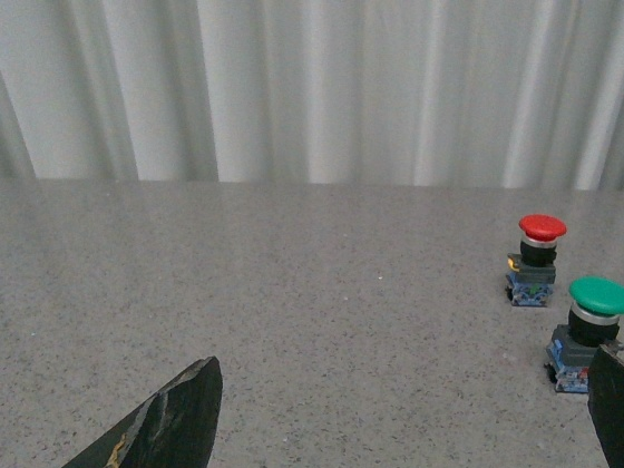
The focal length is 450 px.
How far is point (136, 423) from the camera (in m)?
0.07
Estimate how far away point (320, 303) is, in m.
0.40
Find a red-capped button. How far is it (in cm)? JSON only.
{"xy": [540, 227], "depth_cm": 36.2}
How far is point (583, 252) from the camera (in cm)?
49.6
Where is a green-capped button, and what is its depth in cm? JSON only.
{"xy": [605, 298], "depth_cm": 28.1}
